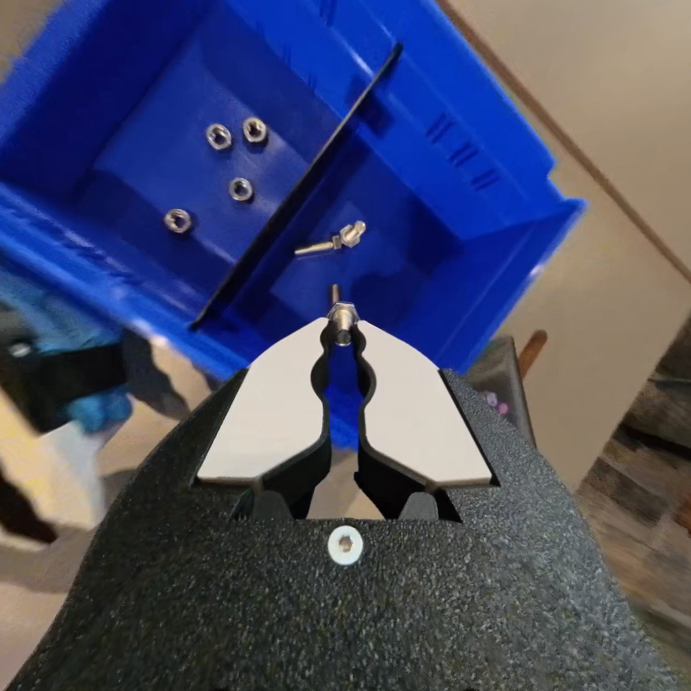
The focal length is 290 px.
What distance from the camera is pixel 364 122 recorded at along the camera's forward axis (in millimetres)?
223

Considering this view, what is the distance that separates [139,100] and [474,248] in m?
0.27

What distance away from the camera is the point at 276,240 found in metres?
0.23

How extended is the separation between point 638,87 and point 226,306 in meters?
0.45

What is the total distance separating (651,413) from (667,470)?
37.0cm

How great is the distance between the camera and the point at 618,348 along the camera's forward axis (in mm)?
339

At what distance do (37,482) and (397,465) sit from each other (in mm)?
163

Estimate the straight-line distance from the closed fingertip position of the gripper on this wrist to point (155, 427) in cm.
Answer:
20.3

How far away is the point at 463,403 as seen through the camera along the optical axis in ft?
0.27

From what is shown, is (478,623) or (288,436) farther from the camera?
(288,436)

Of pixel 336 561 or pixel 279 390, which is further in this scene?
pixel 279 390

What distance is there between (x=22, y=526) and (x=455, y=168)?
0.33m

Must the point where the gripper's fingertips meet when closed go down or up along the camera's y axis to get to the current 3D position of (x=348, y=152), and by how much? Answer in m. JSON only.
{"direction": "up", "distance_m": 0.149}

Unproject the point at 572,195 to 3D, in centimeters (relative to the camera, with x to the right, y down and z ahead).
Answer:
(22.8, -15.0, 29.1)

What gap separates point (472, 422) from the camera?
7.6 cm

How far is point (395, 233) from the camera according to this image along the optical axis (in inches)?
10.15

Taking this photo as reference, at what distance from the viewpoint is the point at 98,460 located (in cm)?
23.7

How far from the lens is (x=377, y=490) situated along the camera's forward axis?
7.4 centimetres

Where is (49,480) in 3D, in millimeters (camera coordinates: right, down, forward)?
(-130, 60, 128)

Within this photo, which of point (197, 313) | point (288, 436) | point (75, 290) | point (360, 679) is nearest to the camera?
point (360, 679)

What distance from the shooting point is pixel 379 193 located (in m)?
0.25

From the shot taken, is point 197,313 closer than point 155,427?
Yes

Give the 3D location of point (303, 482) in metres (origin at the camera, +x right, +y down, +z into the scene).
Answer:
(-0.010, 0.033, 0.070)

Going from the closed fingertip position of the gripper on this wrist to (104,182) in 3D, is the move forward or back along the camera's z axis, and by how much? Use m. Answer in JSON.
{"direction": "forward", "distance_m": 0.063}

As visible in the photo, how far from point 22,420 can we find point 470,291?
10.10 inches

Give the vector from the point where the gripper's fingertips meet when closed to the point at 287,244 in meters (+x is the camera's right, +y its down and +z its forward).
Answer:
(-0.047, -0.073, 0.097)

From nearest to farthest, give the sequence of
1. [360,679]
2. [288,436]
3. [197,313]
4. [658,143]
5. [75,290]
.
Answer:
[360,679], [288,436], [75,290], [197,313], [658,143]
